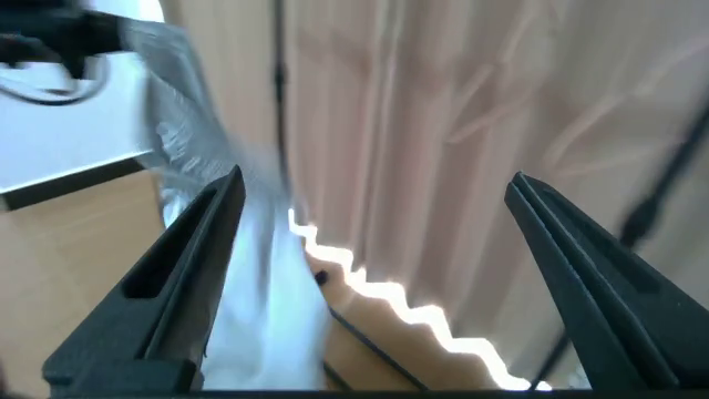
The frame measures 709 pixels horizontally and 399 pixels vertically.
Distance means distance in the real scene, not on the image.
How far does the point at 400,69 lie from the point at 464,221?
449mm

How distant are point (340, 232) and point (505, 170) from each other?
2.236 ft

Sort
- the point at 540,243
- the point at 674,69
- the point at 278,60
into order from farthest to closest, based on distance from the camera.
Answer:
the point at 278,60
the point at 674,69
the point at 540,243

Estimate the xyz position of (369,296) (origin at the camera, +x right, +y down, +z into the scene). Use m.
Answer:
(0.056, 0.324, 1.227)

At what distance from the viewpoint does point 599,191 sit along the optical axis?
2.514 ft

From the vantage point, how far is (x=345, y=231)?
4.477 feet

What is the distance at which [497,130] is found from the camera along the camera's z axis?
84.6 centimetres

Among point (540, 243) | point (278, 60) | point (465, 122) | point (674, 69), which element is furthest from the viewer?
point (278, 60)

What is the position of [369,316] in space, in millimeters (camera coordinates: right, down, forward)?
(53, 371, 1161)

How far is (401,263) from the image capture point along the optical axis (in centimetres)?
125.5

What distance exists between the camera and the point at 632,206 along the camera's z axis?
741 millimetres

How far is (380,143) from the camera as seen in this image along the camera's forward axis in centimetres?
108.1

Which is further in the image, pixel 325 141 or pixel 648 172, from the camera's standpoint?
pixel 325 141

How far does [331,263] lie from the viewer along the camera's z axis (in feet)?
4.39

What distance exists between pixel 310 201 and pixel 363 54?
2.064ft

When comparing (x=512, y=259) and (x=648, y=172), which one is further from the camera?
(x=512, y=259)

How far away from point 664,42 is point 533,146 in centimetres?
28.0

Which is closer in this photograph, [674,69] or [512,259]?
[674,69]

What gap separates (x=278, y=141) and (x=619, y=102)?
1042mm

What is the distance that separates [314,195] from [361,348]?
58.3cm

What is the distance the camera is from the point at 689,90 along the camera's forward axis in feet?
2.03

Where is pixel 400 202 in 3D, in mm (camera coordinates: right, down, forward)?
(149, 3, 1134)

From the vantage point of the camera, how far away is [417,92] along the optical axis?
928 mm
